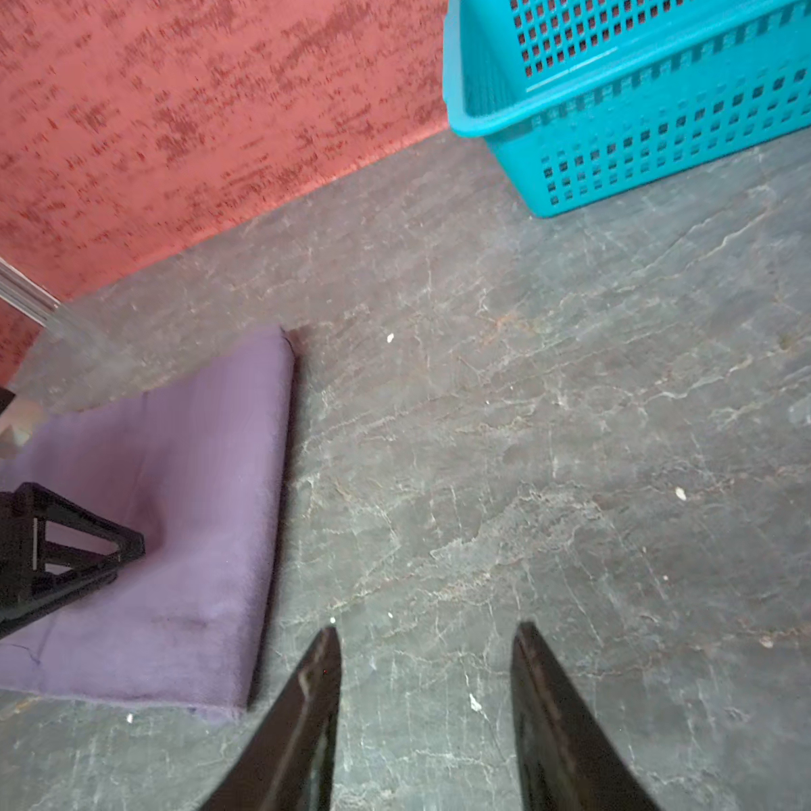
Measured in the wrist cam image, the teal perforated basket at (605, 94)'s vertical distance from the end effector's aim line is twelve centimetres up.
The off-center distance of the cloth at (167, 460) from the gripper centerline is twenty-two centimetres left.
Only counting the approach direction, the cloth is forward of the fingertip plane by twenty-six centimetres.
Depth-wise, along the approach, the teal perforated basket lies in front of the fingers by twenty-six centimetres.
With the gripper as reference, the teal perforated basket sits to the right.
